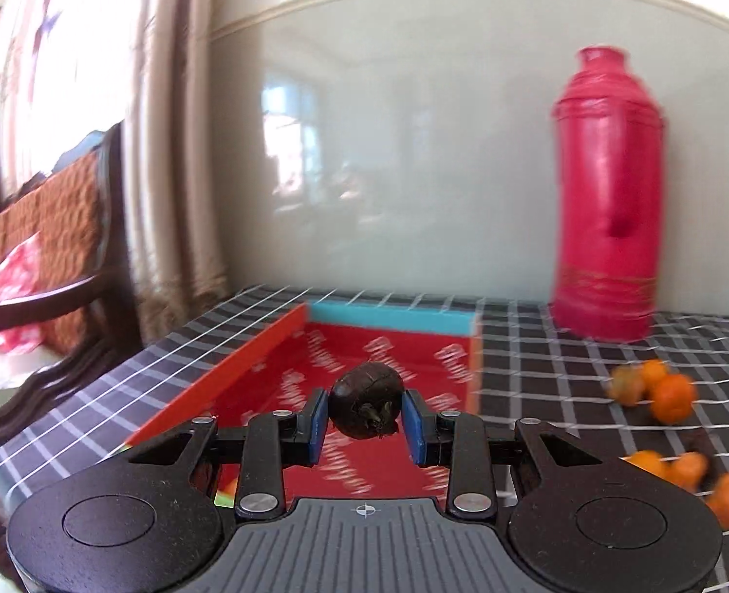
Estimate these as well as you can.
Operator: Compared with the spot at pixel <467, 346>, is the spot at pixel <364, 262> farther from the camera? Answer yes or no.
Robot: yes
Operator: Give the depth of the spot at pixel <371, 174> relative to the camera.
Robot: 564 mm
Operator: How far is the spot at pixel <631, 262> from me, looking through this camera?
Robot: 332 mm
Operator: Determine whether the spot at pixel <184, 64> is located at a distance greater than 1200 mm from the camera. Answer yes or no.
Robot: no
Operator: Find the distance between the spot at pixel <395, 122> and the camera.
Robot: 528 mm
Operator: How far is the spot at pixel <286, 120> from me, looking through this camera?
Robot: 585 mm
